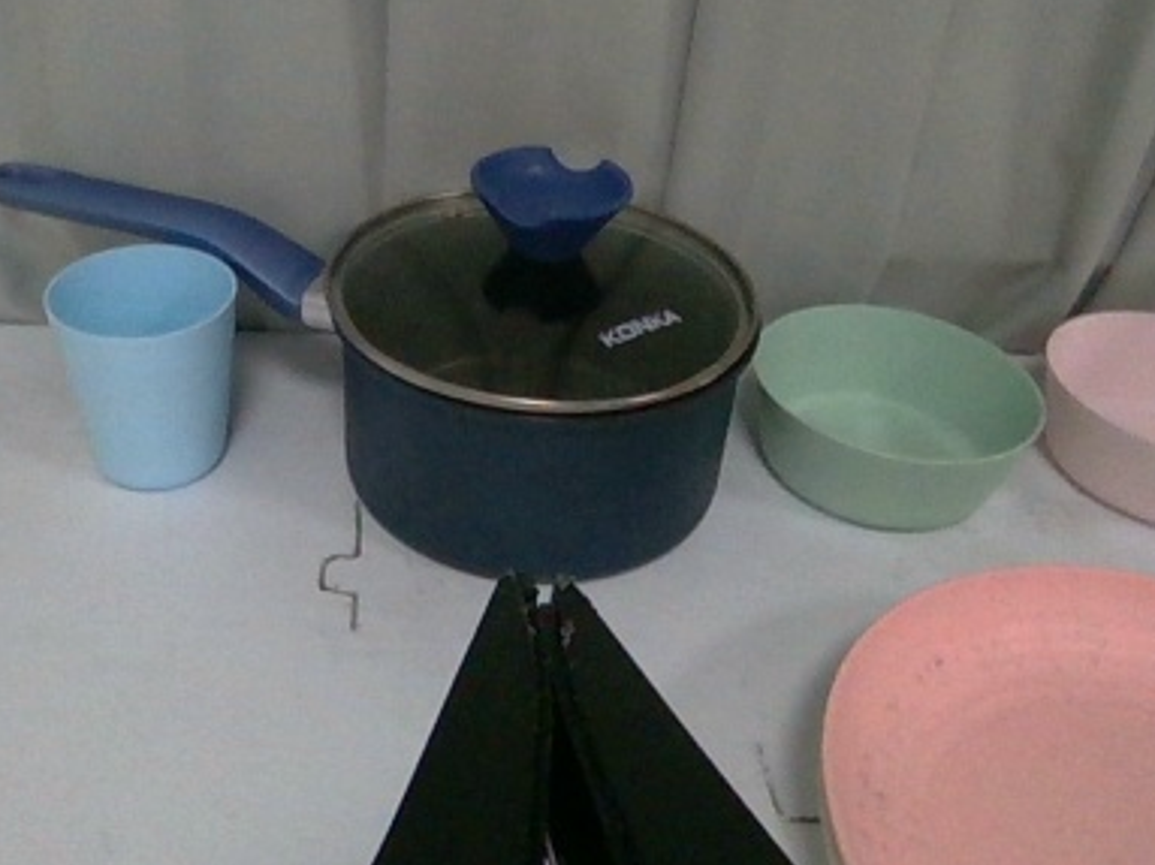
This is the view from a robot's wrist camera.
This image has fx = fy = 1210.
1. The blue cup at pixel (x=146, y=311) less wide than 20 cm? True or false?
True
